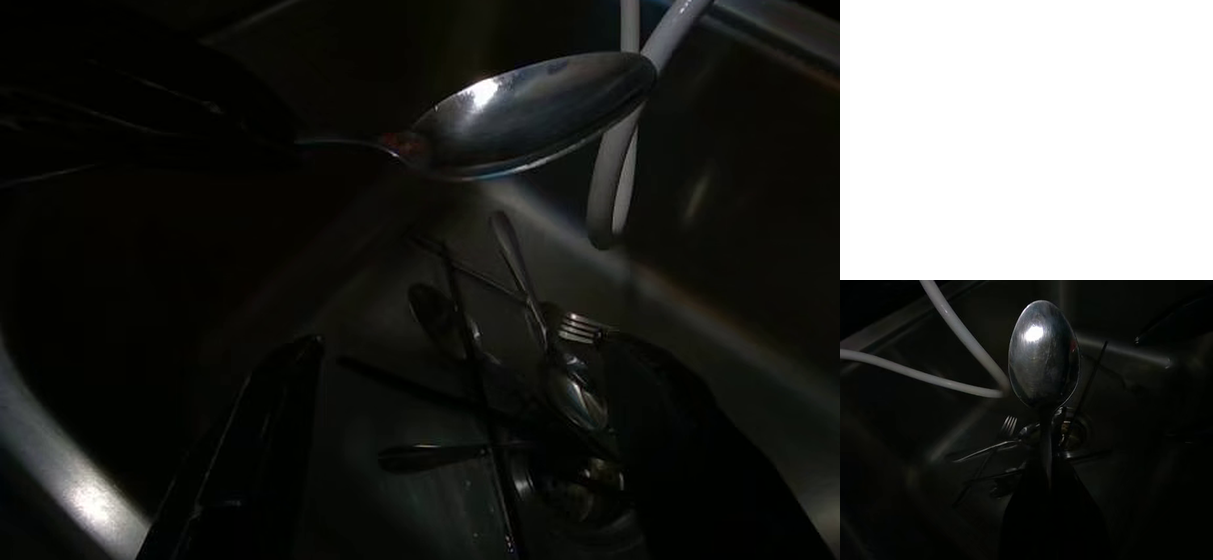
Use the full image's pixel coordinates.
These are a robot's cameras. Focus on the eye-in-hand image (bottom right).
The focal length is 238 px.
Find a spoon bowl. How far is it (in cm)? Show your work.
Pixel: (1044, 352)
Endpoints: (1041, 406), (1046, 301)
Size in pixels = √((1046 - 1041)² + (406 - 301)²) = 105 px
Real size ≈ 5.4 cm
Distance = focal length · real size / size in pixels = 238 · 5.4 / 105 = 12.2 cm
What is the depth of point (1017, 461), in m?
0.360
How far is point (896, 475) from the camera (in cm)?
31.4
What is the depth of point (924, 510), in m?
0.308
